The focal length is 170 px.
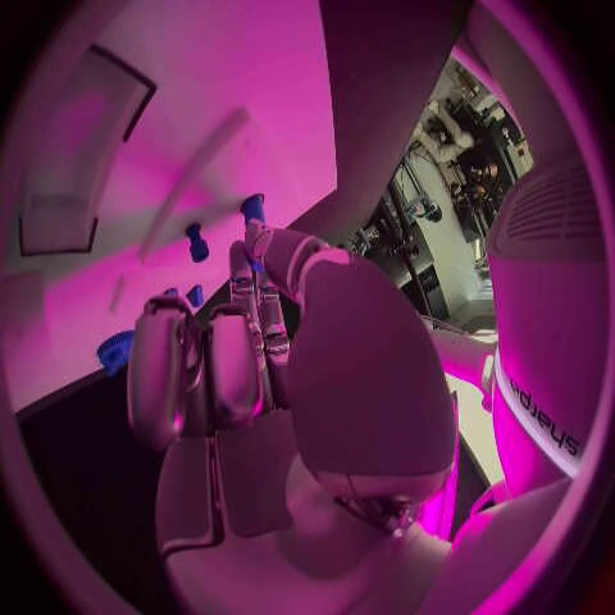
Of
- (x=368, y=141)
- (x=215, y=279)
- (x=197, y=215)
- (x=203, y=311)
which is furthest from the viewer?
(x=203, y=311)

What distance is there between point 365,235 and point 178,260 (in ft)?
4.069

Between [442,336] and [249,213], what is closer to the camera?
[249,213]

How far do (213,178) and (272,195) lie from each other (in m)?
0.068

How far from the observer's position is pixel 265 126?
8.0 cm

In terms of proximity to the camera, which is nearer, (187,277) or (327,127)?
(327,127)

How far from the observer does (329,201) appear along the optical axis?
24.3 centimetres

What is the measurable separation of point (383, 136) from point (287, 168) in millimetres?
128

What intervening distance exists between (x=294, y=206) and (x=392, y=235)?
507mm

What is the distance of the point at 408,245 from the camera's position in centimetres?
53.5

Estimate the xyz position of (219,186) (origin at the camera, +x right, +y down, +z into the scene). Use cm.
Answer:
(-5.4, -6.2, 9.4)

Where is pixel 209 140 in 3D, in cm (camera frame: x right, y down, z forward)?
(-4.9, -6.9, 6.6)

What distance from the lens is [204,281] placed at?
0.652 ft

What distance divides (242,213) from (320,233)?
25.6cm

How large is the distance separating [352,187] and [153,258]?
268 millimetres

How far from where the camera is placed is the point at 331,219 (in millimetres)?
323

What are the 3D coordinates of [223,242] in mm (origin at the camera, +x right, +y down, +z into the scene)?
(-78, -50, 156)

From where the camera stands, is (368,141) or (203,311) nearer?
(368,141)

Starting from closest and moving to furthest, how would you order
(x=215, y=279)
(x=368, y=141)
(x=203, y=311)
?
(x=368, y=141)
(x=215, y=279)
(x=203, y=311)

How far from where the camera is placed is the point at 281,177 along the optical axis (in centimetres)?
13.1

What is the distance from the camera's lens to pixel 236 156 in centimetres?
8.4

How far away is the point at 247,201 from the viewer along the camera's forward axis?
122 mm

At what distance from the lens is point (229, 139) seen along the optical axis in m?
0.071
